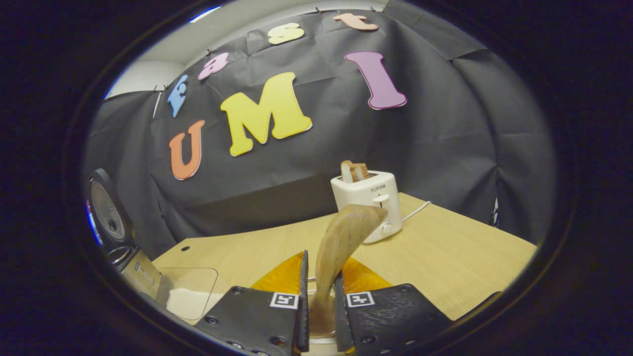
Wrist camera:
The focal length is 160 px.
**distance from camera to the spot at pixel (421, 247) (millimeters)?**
about 270 millimeters

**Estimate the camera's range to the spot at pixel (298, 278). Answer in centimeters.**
about 9.9 centimeters

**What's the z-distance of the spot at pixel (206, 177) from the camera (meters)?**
about 0.664 meters

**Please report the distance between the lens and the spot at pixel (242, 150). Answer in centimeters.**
about 60.8 centimeters

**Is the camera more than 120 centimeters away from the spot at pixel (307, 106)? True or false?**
false

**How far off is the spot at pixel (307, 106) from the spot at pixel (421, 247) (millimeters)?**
about 605 millimeters

